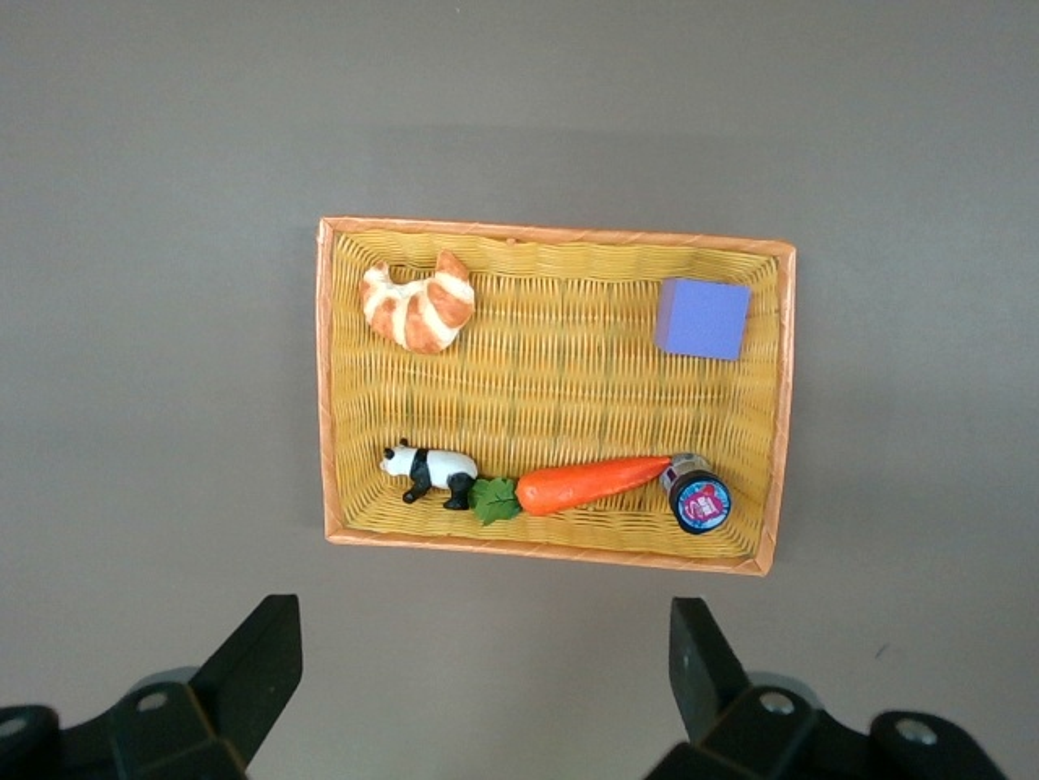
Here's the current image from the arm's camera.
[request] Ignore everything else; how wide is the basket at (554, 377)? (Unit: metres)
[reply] 0.276 m
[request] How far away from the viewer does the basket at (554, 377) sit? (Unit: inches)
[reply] 23.0 in
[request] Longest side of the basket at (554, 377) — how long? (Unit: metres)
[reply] 0.397 m
